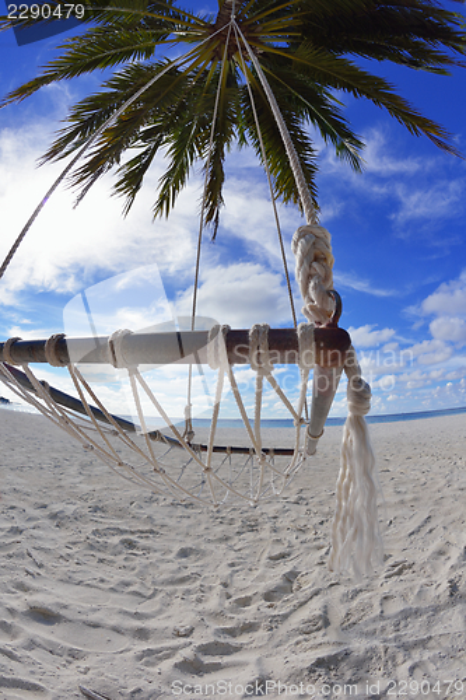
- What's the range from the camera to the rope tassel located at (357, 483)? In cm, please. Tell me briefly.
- The rope tassel located at (357, 483) sits 56.3 cm from the camera.
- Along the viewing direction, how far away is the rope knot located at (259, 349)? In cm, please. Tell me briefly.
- The distance between the lens and the rope knot located at (259, 349) is 51.8 cm.
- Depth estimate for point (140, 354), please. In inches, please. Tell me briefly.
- The distance between the lens and point (140, 354) is 22.2 in.
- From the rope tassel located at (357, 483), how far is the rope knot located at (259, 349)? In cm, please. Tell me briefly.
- The rope tassel located at (357, 483) and the rope knot located at (259, 349) are 21.9 cm apart.
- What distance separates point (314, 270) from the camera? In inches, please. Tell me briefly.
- The range from the camera to point (314, 270) is 23.1 in.
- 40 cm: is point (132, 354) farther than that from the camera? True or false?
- True.
